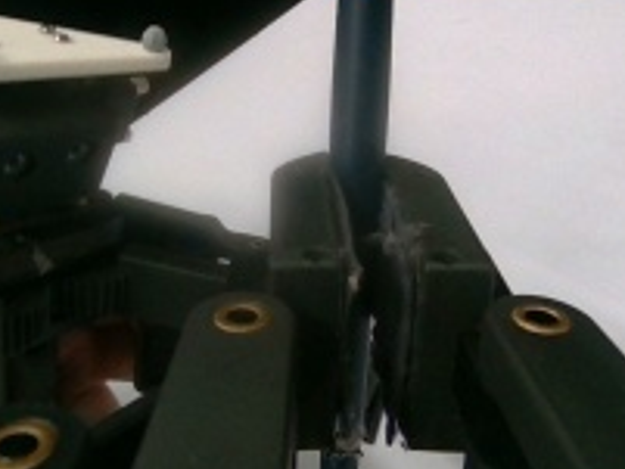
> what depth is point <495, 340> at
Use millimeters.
71 millimeters
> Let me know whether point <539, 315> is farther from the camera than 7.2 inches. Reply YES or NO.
NO
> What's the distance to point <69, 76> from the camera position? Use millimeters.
168 millimeters
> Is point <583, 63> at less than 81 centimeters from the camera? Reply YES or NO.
YES
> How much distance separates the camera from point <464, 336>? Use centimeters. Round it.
8 centimeters
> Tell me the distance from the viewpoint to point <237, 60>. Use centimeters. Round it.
57 centimeters
